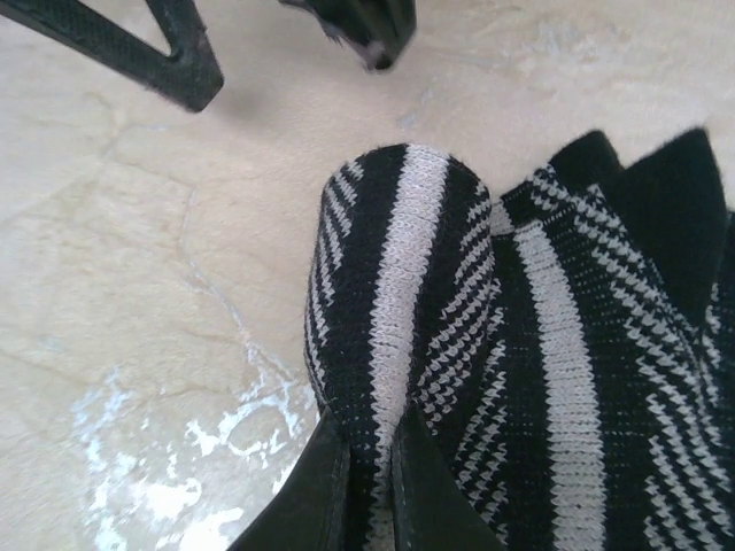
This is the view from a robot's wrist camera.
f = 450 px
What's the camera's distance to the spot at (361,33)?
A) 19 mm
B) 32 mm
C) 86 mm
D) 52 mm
C
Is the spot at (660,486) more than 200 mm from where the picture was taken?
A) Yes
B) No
B
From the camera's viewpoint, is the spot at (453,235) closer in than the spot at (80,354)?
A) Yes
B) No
A
